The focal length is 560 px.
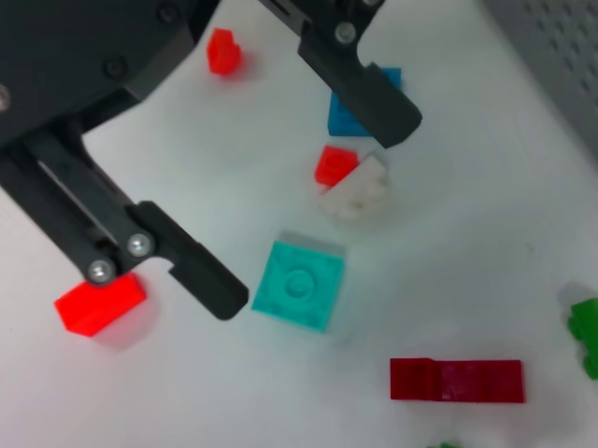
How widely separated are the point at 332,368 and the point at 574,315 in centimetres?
9.5

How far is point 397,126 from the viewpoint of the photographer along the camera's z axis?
6.35 inches

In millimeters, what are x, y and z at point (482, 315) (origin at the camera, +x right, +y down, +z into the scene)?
(72, 35, 231)

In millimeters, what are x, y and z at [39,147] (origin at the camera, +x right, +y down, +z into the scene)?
(-60, -18, 129)

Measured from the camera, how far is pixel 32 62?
116mm

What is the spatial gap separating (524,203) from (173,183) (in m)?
0.161

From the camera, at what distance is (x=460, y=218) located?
24.5 cm

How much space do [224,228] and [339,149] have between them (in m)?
0.064

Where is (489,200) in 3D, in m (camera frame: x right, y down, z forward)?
(0.080, -0.012, 0.246)

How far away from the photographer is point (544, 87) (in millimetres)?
237

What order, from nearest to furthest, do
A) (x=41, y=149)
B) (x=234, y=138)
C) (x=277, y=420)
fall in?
(x=41, y=149) < (x=277, y=420) < (x=234, y=138)

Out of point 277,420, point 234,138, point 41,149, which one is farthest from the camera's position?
point 234,138

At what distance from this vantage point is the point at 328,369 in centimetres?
23.3

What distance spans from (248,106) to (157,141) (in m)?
0.048

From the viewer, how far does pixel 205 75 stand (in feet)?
0.958

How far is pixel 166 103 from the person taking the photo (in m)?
0.290

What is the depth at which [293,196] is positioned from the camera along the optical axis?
0.262m

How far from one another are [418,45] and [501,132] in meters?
0.060

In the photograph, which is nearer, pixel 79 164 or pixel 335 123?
pixel 79 164

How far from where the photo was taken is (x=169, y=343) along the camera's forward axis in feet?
0.815

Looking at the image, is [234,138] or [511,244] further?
[234,138]

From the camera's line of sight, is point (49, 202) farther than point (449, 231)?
No

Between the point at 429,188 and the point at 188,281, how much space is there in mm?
140
